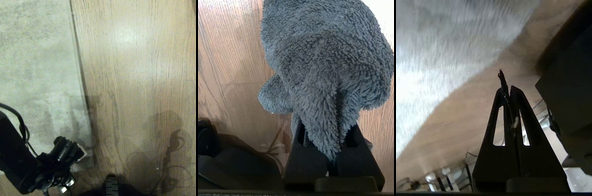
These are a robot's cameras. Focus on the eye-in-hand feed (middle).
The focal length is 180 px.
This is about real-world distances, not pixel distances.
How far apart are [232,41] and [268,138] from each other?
0.294 meters

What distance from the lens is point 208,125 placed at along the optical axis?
536mm

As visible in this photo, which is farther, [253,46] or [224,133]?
[224,133]

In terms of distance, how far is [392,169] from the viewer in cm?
59.1

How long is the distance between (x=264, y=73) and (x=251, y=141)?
0.228 m

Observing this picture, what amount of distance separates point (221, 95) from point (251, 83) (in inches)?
3.77

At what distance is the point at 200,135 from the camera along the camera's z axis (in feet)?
1.608

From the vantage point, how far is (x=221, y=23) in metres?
0.432

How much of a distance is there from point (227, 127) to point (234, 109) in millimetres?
70

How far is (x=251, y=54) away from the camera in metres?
0.457

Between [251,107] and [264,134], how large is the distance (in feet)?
0.315

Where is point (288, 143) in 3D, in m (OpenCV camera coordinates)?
(-0.022, 0.144, 0.557)

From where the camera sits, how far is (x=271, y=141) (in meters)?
0.557

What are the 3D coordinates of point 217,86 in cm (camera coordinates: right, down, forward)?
(-21.5, -3.3, 50.1)

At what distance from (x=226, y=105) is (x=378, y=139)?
1.568ft

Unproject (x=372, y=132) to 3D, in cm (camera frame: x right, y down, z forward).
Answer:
(24.2, 11.0, 53.6)

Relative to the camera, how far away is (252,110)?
0.522 metres

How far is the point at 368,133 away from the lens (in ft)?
1.766

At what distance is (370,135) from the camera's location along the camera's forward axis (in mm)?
542

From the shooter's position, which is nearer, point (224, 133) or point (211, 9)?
point (211, 9)
